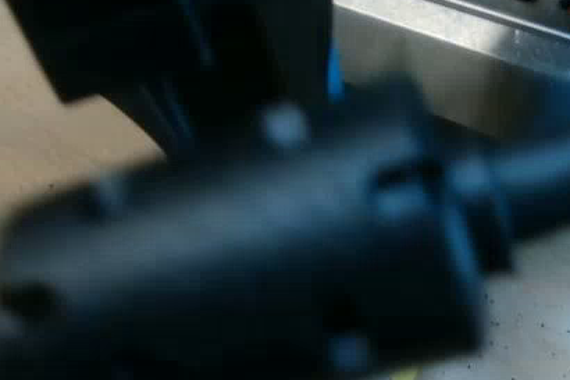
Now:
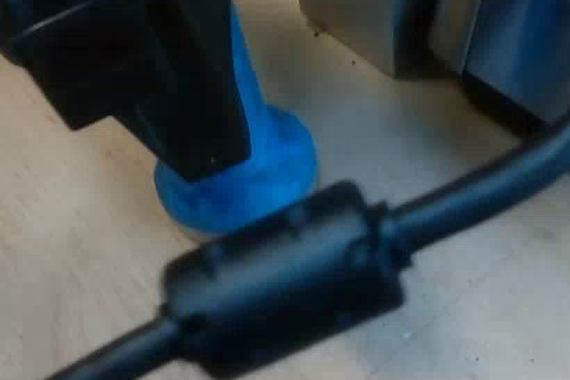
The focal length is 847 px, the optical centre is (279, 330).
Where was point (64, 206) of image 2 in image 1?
out of view
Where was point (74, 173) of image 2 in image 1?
out of view
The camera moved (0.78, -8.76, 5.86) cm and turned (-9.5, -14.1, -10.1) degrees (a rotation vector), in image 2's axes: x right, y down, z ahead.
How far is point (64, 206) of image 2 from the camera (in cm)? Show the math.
Same point in image 1: out of view, so can't triangulate
Estimated depth: about 27.6 cm
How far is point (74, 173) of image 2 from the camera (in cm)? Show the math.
Same point in image 1: out of view, so can't triangulate
Estimated depth: about 28.4 cm
